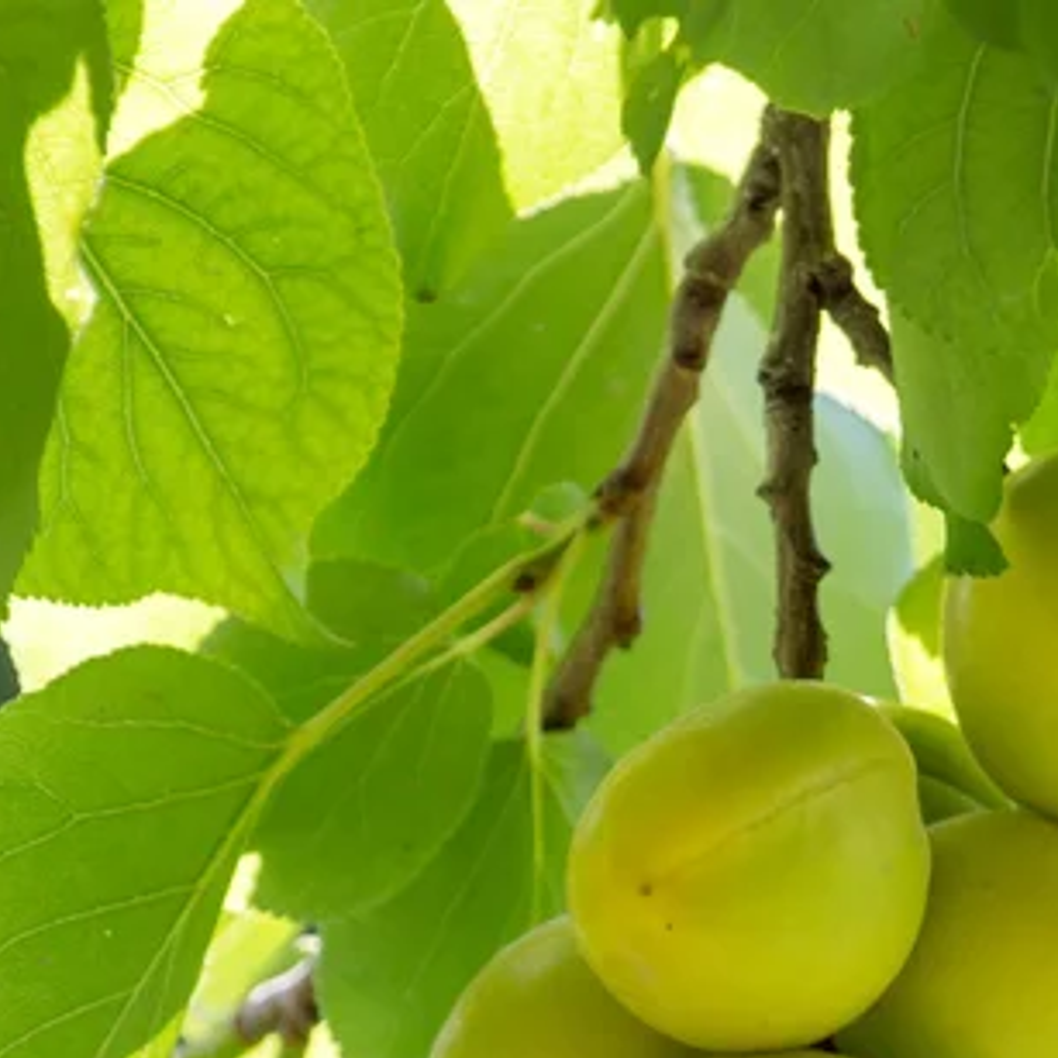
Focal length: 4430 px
How much distance separates the camera from the cluster of green fruit? I need it in mm. Tell me briefly.
=> Estimated at 442 millimetres.
Guess how far the thin twig near (x=663, y=435) is from the lens. I need it in mm. Tell me briefly.
=> It's about 498 millimetres away.
Q: distance between the thin twig near (x=663, y=435) and the cluster of green fruit near (x=901, y=1039)? I need it in mm. Tell me briefly.
=> Roughly 92 millimetres in a straight line.
